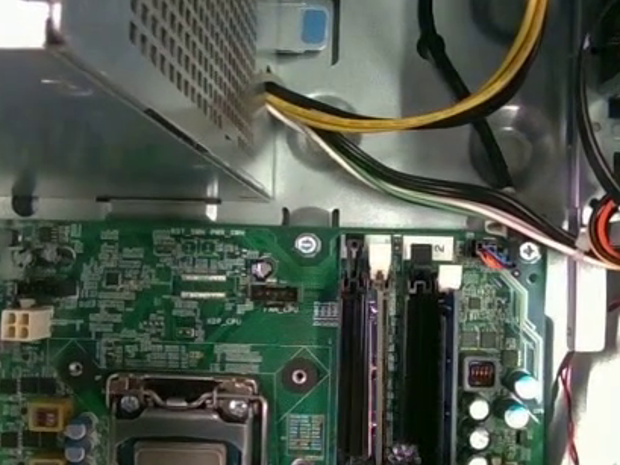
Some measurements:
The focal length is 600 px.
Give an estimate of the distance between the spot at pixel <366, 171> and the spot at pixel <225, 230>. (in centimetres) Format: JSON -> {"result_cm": 5.1}
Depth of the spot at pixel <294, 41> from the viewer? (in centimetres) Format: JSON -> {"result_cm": 21.4}
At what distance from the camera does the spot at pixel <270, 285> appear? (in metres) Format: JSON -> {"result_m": 0.200}
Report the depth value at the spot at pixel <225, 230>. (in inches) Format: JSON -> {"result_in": 8.0}
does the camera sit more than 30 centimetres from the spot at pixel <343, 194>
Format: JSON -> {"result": false}
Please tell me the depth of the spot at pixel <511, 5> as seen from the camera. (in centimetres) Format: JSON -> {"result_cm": 20.9}
